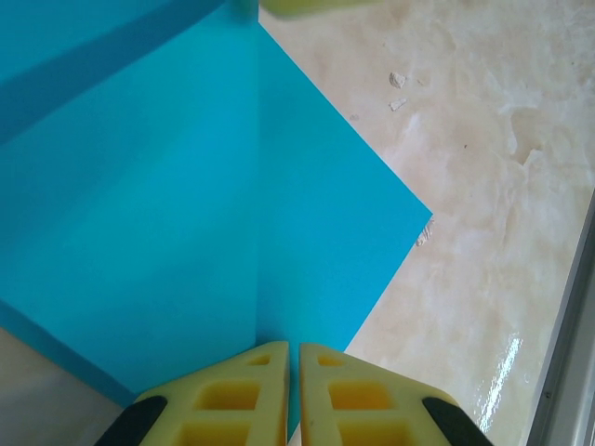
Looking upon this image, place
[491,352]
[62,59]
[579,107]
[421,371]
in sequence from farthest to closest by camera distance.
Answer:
[579,107], [491,352], [421,371], [62,59]

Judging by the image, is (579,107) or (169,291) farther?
(579,107)

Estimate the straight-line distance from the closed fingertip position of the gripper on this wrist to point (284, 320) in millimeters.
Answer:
11

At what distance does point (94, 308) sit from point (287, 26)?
0.319ft

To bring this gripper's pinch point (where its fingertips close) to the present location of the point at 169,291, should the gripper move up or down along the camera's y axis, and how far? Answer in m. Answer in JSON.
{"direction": "up", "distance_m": 0.019}

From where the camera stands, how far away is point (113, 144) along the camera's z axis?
8.2cm

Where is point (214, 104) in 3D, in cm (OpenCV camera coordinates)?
(-2.0, -3.2, 9.7)

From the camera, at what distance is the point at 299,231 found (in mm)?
106

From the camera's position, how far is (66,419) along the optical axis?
0.071 metres

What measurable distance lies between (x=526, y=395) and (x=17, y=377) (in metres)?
0.187

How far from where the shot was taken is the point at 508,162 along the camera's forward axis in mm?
178

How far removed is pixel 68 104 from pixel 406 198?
0.106 metres

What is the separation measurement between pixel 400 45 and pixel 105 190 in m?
0.123

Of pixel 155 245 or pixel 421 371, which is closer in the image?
pixel 155 245

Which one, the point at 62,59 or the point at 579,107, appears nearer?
the point at 62,59

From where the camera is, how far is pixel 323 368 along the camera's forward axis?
7.5cm

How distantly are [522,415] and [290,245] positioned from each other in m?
0.136

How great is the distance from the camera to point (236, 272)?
9.4 cm

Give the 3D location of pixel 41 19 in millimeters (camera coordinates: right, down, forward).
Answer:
(-53, -44, 77)

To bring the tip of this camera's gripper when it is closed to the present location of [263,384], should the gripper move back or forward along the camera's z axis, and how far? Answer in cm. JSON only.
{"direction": "back", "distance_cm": 2.5}

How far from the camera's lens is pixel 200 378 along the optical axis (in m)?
0.070

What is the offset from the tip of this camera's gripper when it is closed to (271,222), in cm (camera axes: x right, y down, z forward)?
(-0.6, -3.5, 0.8)

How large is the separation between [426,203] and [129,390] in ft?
0.376

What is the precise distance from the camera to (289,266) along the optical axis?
103mm

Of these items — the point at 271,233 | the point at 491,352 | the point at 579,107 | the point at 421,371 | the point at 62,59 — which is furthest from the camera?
the point at 579,107

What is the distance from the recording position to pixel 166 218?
0.282 feet

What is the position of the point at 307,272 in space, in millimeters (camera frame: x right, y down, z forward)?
(5, 13, 105)
